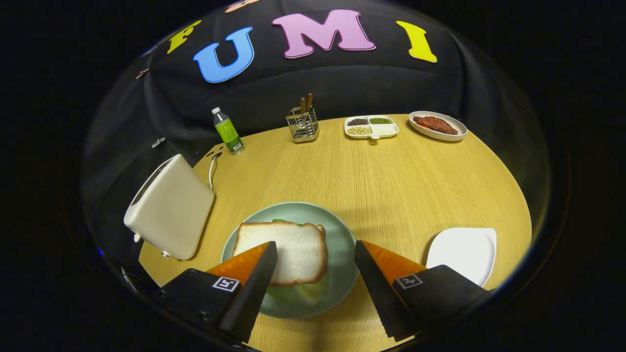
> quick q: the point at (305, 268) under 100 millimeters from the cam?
no
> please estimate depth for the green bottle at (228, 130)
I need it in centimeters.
About 49.4 centimeters.
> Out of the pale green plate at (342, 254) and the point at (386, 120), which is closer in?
It looks like the pale green plate at (342, 254) is nearer.
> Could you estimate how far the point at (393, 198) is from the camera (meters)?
Around 0.252 meters.
